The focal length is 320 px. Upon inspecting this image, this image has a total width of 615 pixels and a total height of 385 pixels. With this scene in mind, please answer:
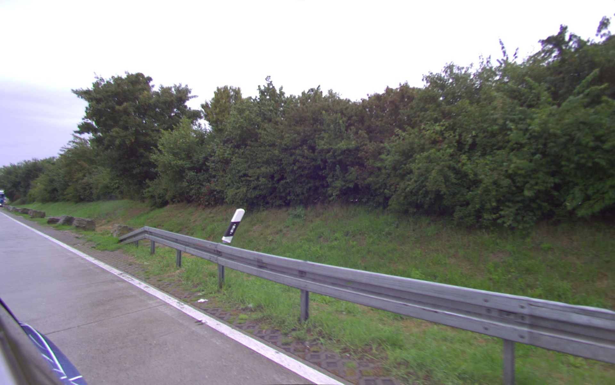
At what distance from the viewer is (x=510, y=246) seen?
543cm

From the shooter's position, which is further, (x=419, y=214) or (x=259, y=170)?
(x=259, y=170)

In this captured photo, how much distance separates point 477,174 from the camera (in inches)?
234

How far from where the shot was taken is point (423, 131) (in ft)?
22.9

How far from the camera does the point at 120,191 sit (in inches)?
1018

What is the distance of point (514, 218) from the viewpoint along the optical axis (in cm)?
545

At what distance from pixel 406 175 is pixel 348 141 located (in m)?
1.90

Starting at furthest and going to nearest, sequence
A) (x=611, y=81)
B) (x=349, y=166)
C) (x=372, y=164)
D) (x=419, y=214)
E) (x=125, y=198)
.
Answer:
1. (x=125, y=198)
2. (x=349, y=166)
3. (x=372, y=164)
4. (x=419, y=214)
5. (x=611, y=81)

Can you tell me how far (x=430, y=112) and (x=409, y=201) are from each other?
1.91 m

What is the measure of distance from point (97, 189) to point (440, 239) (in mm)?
27642

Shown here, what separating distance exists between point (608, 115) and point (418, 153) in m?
3.16

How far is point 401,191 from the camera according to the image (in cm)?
707

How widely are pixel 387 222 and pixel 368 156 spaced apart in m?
1.81

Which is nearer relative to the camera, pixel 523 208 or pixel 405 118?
pixel 523 208

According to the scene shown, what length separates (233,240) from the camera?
10001 millimetres

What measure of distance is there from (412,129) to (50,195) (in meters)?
47.4

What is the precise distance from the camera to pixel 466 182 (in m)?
6.42

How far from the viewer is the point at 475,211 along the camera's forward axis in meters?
5.99

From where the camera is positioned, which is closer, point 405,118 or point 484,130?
point 484,130

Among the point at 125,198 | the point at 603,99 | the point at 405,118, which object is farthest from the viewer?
the point at 125,198

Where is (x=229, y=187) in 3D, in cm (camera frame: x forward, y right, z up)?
(1240, -283, 15)

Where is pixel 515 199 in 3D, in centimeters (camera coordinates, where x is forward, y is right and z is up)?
(568, 378, -14)

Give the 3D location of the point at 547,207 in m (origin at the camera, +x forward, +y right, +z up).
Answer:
(5.63, 4.32, -0.27)
